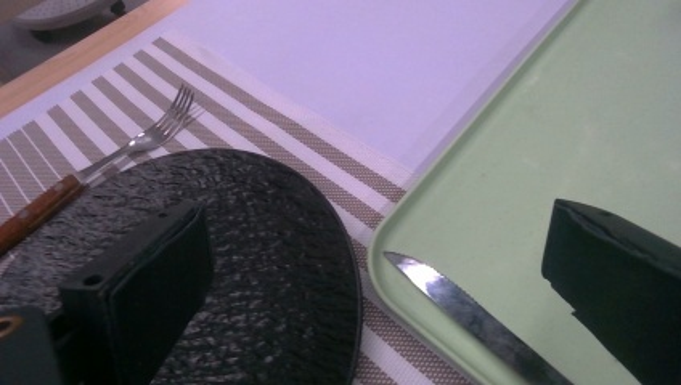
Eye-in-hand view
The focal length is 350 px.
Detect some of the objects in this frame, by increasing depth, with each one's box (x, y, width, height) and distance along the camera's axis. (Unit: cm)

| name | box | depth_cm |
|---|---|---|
| black round plate | [0, 149, 361, 236] | 18.2 |
| silver knife | [384, 252, 188, 131] | 18.3 |
| green tray | [368, 0, 313, 385] | 23.3 |
| striped placemat | [0, 34, 467, 351] | 28.0 |
| fork with wooden handle | [0, 85, 194, 172] | 28.5 |

